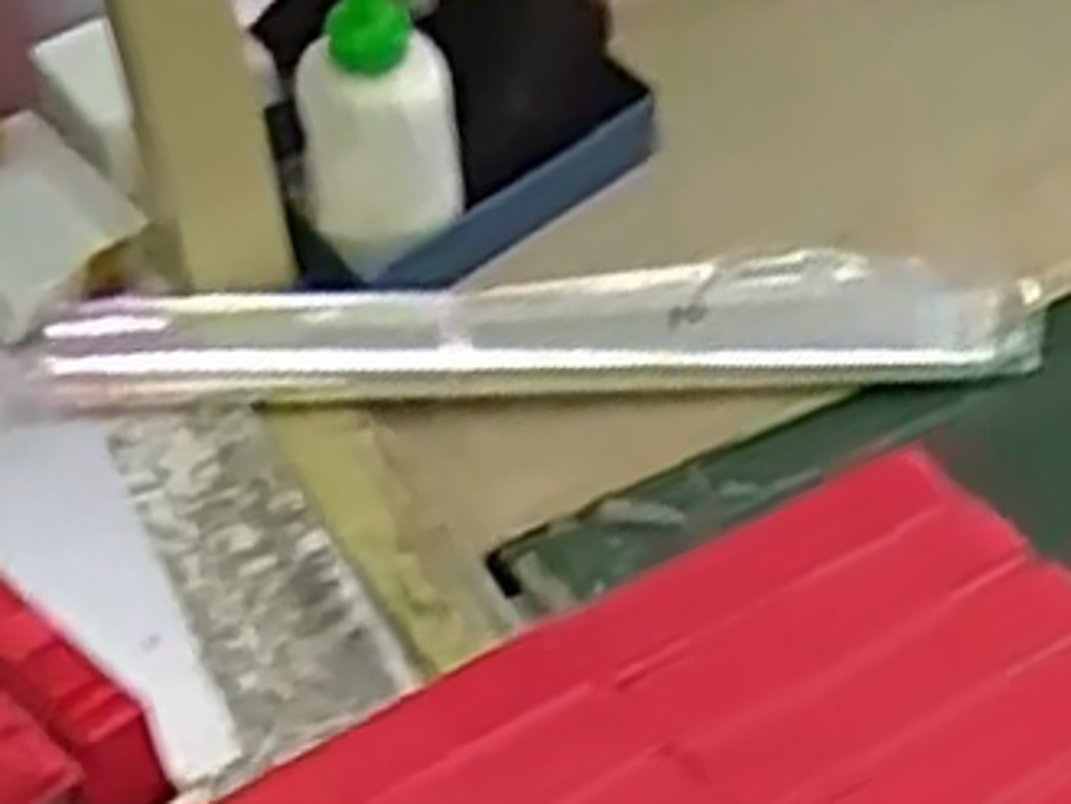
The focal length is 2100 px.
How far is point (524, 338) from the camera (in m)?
0.767
